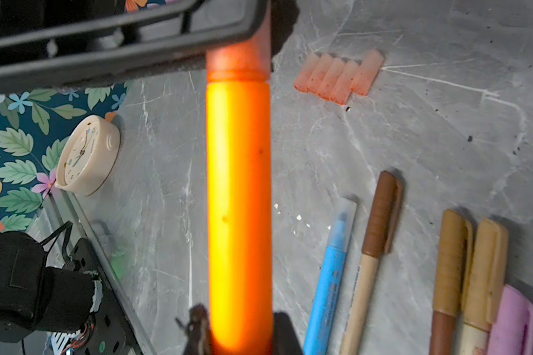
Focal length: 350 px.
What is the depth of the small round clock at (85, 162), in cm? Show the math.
Physical size ~ 11.6 cm
Opposite edges: (71, 192), (106, 120)
Size in the image = sqrt((106 - 71)**2 + (192 - 120)**2) = 80 px
Depth = focal length * physical size / size in the image = 350 * 11.6 / 80 = 50.8 cm
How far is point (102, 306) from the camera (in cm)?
38.5
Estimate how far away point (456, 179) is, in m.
0.222
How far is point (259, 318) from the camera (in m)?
0.075
